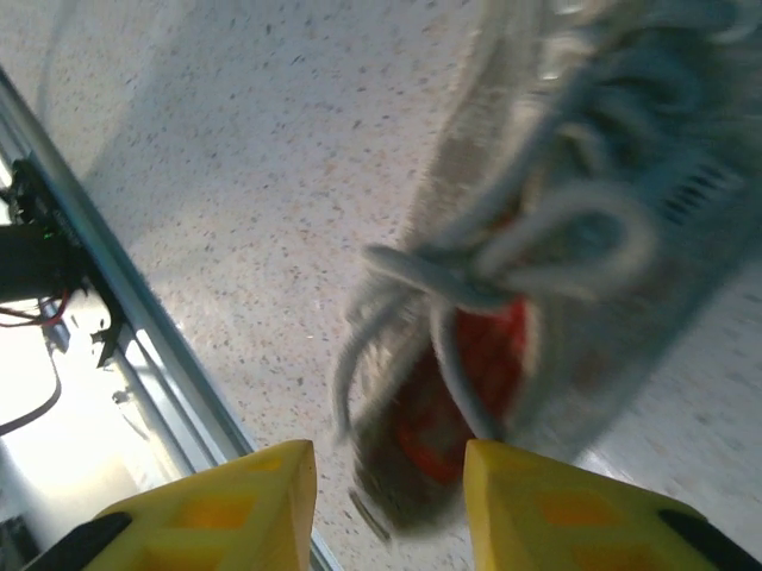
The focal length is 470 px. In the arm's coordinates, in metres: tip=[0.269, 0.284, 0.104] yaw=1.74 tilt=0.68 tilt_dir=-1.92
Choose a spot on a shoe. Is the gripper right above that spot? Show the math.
Shoe: pixel (623, 131)
Where the gripper would land: (451, 417)
Offset right in the image ≈ 0.034 m
Offset up in the image ≈ 0.065 m
Image right, in the arm's axes = (cos(yaw), sin(yaw)) = (cos(1.74), sin(1.74)) = (-0.168, 0.986)
Image up, in the arm's axes = (-sin(yaw), cos(yaw)) = (-0.986, -0.168)
Move = offset right * image right + offset up * image up = 0.034 * (-0.168, 0.986) + 0.065 * (-0.986, -0.168) = (-0.070, 0.023) m
Goal = tip + move = (0.269, 0.284) + (-0.070, 0.023) = (0.199, 0.307) m
Distance to move = sqrt((-0.070)^2 + 0.023^2) = 0.074 m
Lined up (within 0.02 m)? 0.074 >= 0.02, so no
